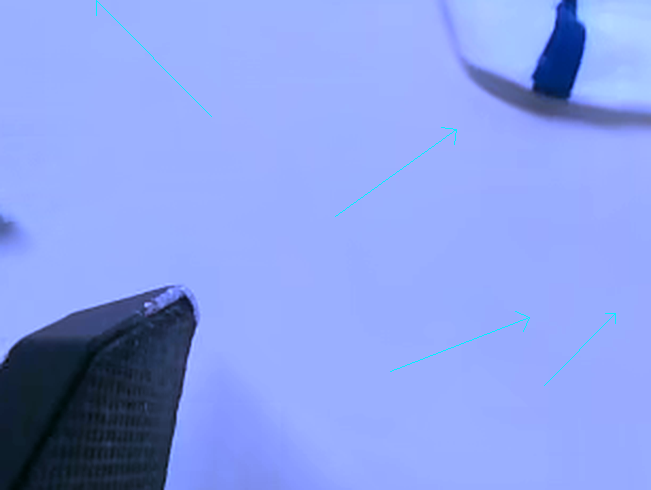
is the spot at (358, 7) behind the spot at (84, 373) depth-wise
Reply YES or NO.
YES

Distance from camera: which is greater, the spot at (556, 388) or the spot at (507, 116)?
The spot at (507, 116) is further.

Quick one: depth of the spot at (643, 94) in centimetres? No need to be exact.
The camera is 16 cm from the spot at (643, 94).

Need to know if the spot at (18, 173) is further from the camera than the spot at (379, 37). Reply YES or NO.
NO

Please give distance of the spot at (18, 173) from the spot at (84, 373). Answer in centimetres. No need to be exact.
About 8 cm, straight-line.

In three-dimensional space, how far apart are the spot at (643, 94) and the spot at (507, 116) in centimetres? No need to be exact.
Somewhere around 3 cm.

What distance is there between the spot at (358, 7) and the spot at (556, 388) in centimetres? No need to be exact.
About 10 cm apart.

